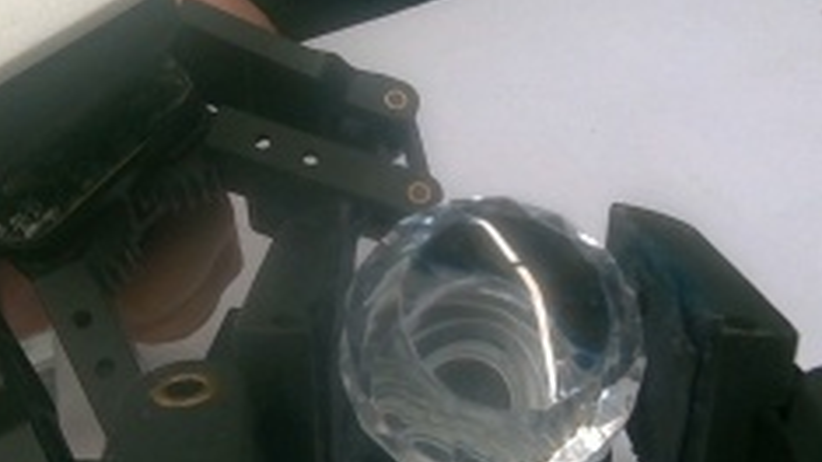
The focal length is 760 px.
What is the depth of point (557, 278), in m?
0.09
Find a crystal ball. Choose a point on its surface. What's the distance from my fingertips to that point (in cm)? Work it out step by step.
Where the fingertips would meet: pixel (478, 289), depth ≈ 11.2 cm
Crystal ball: pixel (487, 362), depth ≈ 8.6 cm
Ahead = object depth - fingertip depth = 8.6 - 11.2 = -2.6 cm
Right of the fingertips ≈ -0.1 cm
Down from the fingertips ≈ 0.7 cm
Total distance = √(ahead² + right² + down²) = √((-2.6)² + (-0.1)² + 0.7²) = 2.7 cm
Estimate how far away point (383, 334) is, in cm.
8.5
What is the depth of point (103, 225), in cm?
14.3
